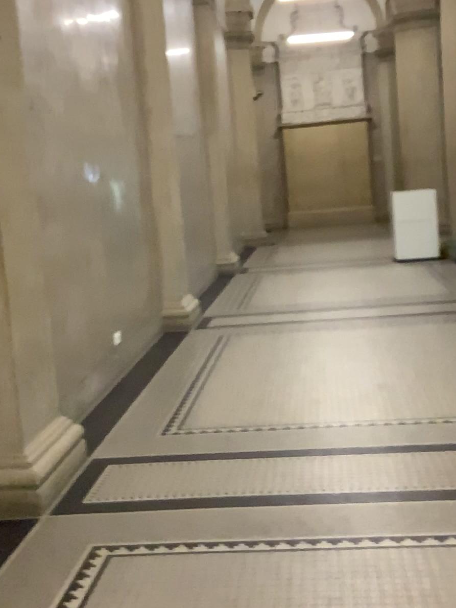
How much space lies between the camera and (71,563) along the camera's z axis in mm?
3226

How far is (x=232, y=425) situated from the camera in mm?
4703

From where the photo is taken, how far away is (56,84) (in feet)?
15.8

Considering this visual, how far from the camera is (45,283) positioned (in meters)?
4.28

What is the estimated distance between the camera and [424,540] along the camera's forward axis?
10.4 feet

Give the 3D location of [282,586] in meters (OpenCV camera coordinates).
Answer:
(0.19, 0.97, 2.90)

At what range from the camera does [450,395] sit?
486 centimetres

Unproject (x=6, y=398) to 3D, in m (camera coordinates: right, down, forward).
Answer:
(-1.00, 0.43, 3.77)

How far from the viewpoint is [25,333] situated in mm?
3911

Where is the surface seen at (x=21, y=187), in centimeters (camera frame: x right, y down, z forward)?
(-98, -55, 390)

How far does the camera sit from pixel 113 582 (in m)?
3.04

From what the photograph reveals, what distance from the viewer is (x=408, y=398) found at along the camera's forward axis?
4.86 meters
